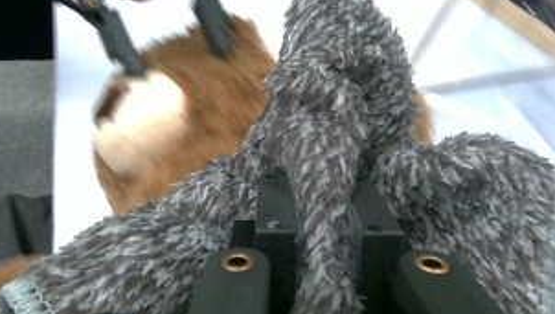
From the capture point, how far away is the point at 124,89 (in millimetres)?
202

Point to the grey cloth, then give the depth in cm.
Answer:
(342, 133), 9.3 cm

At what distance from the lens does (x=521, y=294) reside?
8.4 centimetres

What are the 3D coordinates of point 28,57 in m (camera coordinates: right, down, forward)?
(-0.780, -0.310, 1.238)

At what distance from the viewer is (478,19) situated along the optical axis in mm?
494

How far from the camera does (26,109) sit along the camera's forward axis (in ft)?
4.488

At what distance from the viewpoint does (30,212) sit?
1.329ft

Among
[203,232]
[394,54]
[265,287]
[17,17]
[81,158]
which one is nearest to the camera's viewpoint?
[265,287]

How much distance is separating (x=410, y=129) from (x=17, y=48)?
1.412 meters

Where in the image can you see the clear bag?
(546, 87)

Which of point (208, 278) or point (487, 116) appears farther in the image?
point (487, 116)

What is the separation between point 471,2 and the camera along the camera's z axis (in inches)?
20.66

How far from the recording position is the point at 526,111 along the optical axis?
0.373 m

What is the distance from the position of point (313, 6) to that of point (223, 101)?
9.7 cm

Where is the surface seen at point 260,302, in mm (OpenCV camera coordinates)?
(-3, 22, 60)

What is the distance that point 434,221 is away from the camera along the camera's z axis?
9.4cm

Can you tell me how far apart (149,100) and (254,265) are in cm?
15.2

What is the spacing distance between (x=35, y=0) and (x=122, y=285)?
1294 millimetres

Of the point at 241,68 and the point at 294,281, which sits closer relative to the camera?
the point at 294,281
